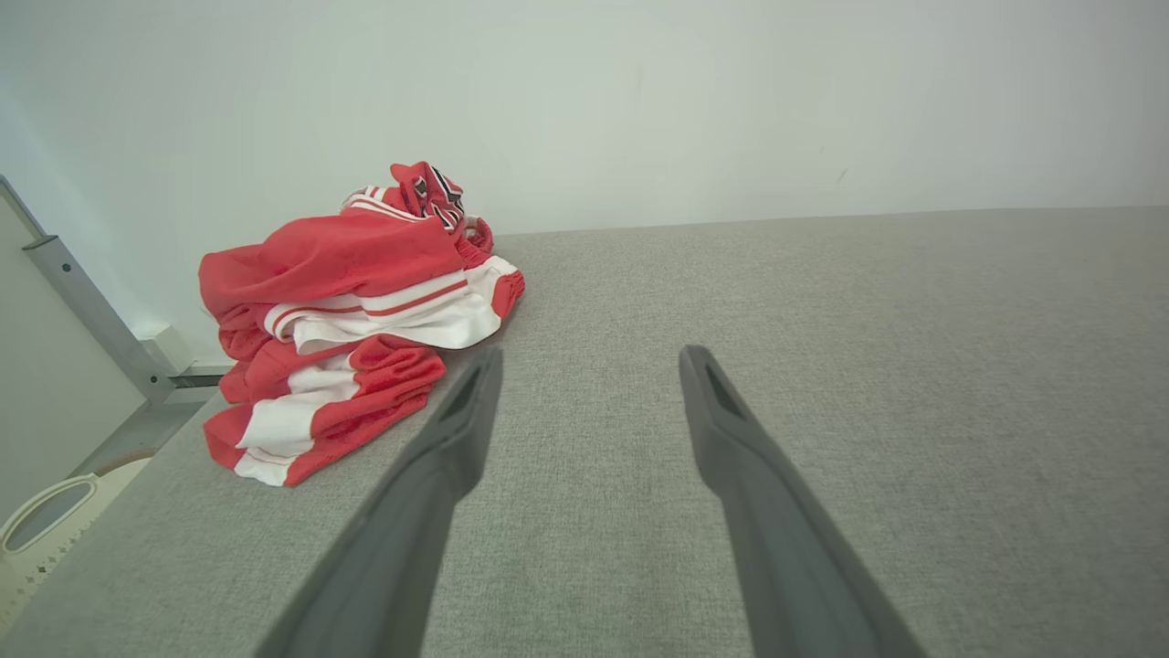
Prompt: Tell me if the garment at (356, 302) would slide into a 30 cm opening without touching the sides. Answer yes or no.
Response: yes

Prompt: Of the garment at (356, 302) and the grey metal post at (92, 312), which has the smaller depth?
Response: garment

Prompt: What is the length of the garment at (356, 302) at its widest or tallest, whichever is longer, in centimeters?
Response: 24.8

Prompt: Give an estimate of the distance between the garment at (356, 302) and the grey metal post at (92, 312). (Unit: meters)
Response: 0.801

